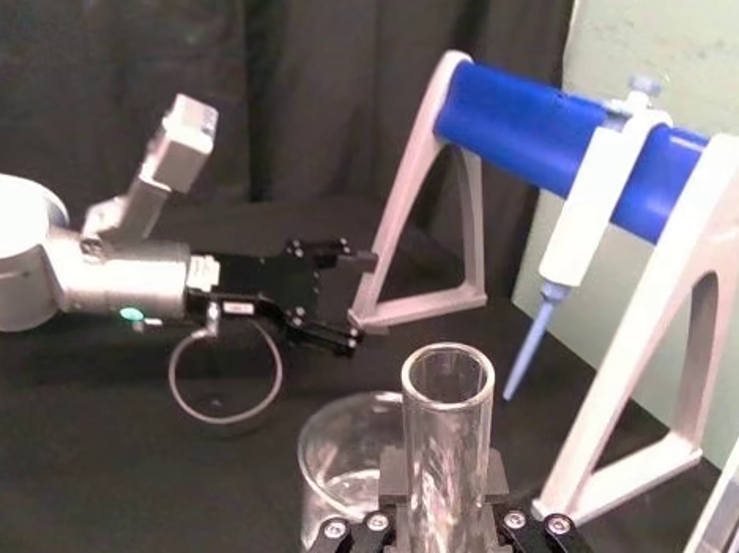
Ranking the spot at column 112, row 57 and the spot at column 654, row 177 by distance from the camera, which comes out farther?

The spot at column 112, row 57.

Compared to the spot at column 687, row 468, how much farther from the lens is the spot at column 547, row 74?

0.457 meters.

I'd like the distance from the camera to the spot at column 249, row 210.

0.891 meters.

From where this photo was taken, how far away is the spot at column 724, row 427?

0.838 meters.

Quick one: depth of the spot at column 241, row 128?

0.866 meters.

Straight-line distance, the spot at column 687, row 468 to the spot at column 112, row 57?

0.762 meters.

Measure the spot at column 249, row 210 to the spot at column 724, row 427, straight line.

0.729 meters.

